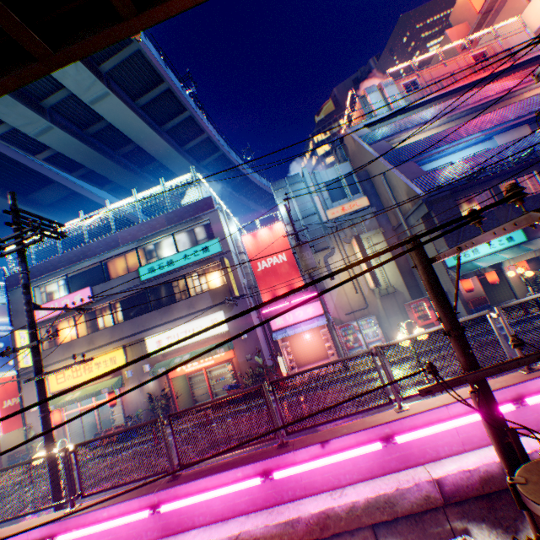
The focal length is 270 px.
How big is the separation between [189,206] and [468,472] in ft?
58.9

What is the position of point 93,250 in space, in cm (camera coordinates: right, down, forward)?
(-1228, -138, 1875)

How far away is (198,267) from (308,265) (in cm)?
732

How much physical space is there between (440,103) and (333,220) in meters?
13.8

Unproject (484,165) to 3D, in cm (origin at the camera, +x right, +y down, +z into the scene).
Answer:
(1204, -584, 1513)

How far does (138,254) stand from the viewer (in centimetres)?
1834

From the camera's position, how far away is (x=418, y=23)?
56656 mm

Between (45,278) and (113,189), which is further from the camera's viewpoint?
(113,189)

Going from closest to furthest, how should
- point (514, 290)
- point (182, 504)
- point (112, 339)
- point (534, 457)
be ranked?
point (534, 457) < point (182, 504) < point (514, 290) < point (112, 339)

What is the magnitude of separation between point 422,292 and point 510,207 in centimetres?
723

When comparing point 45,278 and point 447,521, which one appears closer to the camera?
point 447,521

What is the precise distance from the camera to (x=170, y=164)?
2912 centimetres

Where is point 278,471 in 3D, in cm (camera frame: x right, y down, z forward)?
(17, 392, 526)

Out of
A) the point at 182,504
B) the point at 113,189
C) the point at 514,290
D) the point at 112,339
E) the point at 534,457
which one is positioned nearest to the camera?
the point at 534,457

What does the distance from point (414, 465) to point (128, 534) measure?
5.83m

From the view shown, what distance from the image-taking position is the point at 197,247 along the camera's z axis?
1758 centimetres

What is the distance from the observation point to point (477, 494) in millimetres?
4434

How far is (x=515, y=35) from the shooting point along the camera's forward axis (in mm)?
22938

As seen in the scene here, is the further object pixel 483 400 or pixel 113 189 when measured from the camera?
pixel 113 189

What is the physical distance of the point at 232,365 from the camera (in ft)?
54.3

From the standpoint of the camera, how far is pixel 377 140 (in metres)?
20.3

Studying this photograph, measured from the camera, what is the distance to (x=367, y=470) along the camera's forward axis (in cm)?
504

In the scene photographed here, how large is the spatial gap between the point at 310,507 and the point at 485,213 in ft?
52.9
